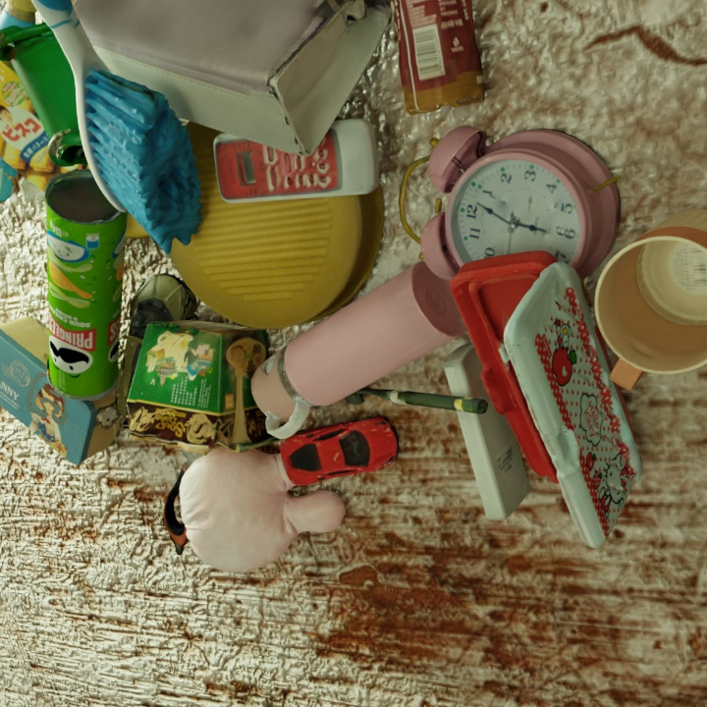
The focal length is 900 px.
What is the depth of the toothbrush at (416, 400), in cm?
71.7
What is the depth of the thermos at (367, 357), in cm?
73.4
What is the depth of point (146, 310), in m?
0.853
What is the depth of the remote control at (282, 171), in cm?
68.5
